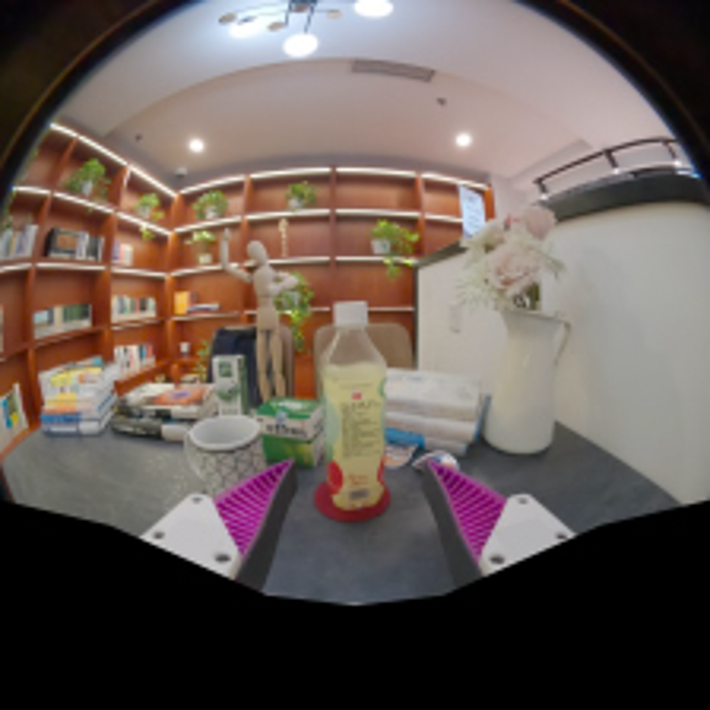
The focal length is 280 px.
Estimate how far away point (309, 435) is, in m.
0.347
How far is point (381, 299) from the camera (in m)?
2.503
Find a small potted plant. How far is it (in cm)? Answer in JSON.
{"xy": [210, 204], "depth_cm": 201.9}
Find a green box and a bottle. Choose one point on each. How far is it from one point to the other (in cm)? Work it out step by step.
Green box: at (277, 448), depth ≈ 36.3 cm
Bottle: at (353, 372), depth ≈ 21.7 cm
Gap across the image ≈ 16.1 cm
Depth gap = 36.3 - 21.7 = 14.6 cm
Straight-line distance = √(gap across the image² + depth gap²) = √(16.1² + 14.6²) = 21.7 cm
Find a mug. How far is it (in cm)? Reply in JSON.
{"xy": [223, 451], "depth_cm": 22.5}
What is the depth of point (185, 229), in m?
2.074
